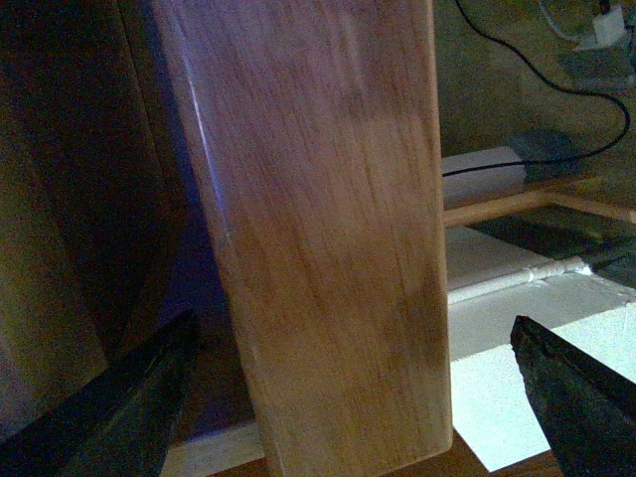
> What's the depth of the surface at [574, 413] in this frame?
80 mm
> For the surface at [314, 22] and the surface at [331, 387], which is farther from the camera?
the surface at [331, 387]
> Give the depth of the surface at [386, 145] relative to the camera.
72 mm
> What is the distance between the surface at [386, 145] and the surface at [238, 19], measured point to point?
32 mm
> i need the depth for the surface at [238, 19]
63 mm
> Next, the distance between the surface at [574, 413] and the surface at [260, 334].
66 mm
